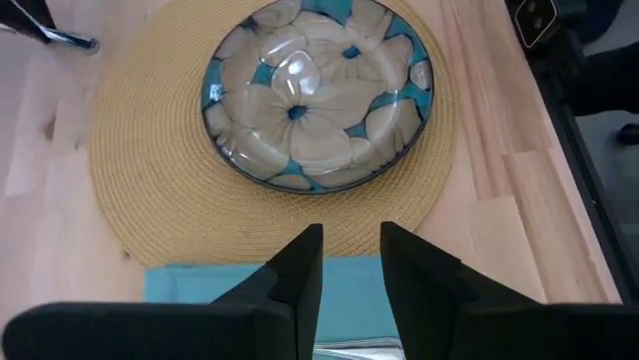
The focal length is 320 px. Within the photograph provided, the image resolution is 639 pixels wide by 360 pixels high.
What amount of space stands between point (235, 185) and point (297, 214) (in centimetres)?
6.6

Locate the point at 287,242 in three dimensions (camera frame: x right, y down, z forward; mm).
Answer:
(-31, 51, 281)

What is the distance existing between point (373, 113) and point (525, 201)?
5.94 inches

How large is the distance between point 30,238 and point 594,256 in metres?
0.504

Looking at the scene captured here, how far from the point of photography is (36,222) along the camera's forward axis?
1.036 ft

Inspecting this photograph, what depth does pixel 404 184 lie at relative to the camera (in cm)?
28.6

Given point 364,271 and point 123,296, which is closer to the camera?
point 364,271

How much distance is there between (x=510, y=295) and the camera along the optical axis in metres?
0.060

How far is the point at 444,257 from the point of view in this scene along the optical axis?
0.256 ft

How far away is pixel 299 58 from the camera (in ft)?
1.071

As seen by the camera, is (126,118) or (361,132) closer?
(361,132)

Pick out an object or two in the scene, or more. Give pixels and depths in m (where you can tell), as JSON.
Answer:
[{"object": "dish", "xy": [318, 92], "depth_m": 0.312}, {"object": "napkin", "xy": [231, 285]}]

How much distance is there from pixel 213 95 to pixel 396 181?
190 mm

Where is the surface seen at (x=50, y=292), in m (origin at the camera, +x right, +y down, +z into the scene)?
(-0.249, 0.099, 0.293)

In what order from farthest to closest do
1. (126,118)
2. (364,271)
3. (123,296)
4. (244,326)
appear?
(126,118) → (123,296) → (364,271) → (244,326)

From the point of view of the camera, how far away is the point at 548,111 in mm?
295

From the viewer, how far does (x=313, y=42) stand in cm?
33.0

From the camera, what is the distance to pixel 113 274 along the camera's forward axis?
291mm
